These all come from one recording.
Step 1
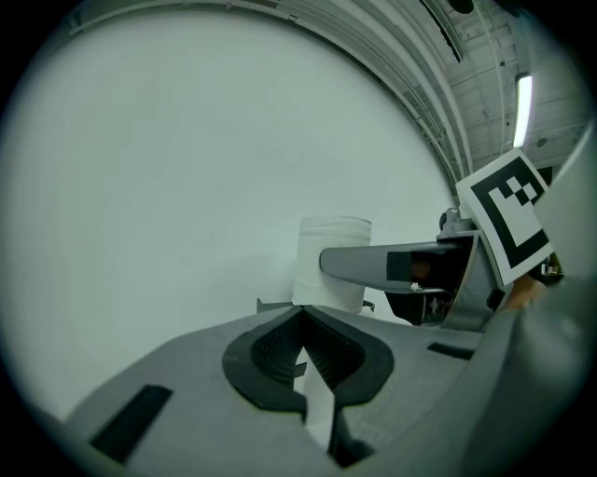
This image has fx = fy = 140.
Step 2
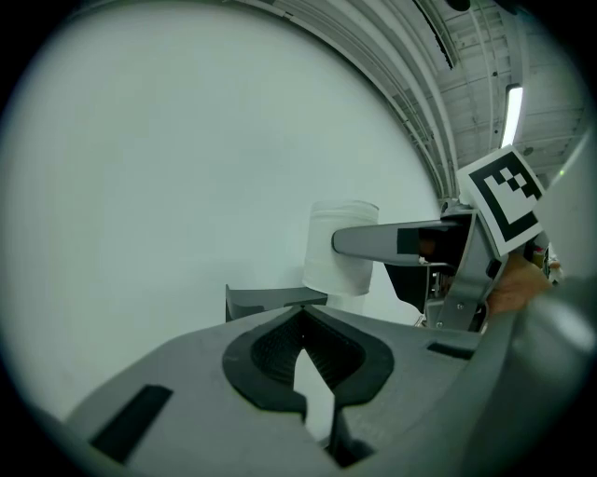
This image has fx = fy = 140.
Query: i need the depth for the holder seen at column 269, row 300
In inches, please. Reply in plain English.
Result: I'd say 6.7 inches.
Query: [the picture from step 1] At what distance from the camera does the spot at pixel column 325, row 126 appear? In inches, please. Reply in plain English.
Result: Maybe 12.2 inches.
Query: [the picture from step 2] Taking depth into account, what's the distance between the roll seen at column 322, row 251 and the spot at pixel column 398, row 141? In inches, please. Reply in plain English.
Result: That's roughly 50.5 inches.
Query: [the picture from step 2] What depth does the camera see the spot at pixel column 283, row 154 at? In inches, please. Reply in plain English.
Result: I'd estimate 10.9 inches.
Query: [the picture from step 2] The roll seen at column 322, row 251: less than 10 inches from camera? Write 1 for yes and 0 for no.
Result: 1
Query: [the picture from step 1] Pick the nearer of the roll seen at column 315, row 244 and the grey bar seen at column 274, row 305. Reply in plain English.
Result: The roll, by the look of it.
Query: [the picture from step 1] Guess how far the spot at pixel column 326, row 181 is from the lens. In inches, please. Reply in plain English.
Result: Maybe 11.3 inches.
